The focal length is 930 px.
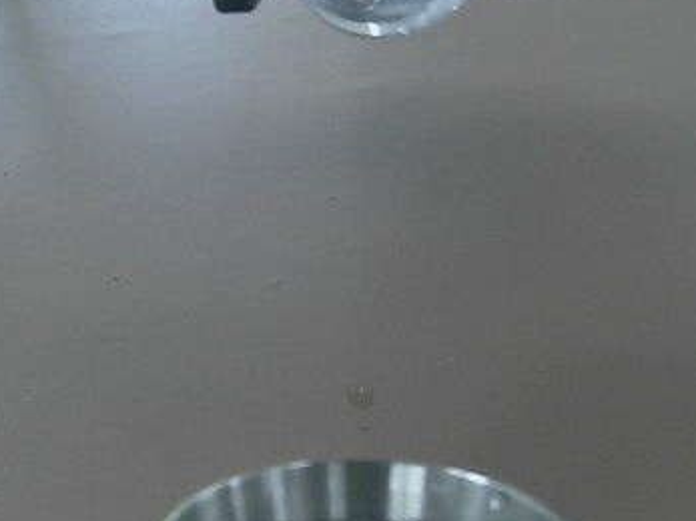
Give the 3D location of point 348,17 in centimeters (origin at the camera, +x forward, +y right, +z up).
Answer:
(19.4, 0.0, 4.9)

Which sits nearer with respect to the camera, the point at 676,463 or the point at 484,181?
the point at 676,463

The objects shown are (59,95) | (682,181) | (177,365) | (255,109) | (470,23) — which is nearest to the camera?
(177,365)

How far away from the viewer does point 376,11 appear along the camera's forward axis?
19.2 cm

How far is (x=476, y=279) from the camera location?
50.9 cm

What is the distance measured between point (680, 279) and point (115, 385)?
11.60 inches

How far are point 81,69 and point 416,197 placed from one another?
35.6cm

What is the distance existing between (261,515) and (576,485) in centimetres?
29.6

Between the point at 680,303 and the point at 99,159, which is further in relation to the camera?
the point at 99,159

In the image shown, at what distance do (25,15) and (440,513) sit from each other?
893 mm

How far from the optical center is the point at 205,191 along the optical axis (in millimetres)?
606

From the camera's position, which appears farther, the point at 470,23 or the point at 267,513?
the point at 470,23

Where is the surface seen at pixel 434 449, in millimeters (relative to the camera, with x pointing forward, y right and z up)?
(407, 38, -83)

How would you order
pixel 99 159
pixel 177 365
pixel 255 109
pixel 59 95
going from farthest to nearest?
pixel 59 95 → pixel 255 109 → pixel 99 159 → pixel 177 365

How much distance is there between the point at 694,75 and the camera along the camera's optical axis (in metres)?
0.689

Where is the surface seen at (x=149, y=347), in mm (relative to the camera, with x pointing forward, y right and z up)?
(478, -103, -45)

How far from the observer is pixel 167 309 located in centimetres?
50.5

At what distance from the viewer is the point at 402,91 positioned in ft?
2.314

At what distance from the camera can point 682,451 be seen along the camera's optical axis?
0.399m

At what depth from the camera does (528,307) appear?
48.5 cm

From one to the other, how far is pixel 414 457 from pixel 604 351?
0.114 meters

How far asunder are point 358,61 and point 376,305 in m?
0.317

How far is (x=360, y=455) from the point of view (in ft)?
1.336
